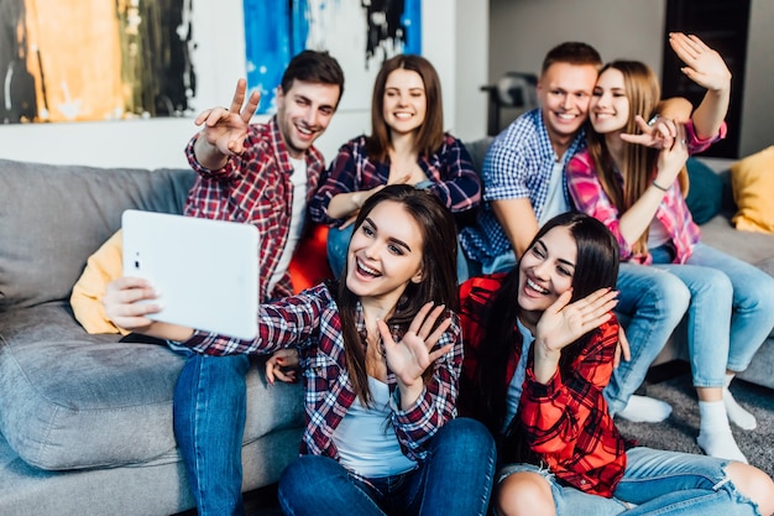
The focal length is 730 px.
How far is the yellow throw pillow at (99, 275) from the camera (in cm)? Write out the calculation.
Opposite edges: (119, 229), (125, 335)
Real size ≈ 28.8 cm
Size in the image = √((125 - 119)² + (335 - 229)²) = 106 px
Depth = focal length · real size / size in the image = 730 · 28.8 / 106 = 198.3 cm
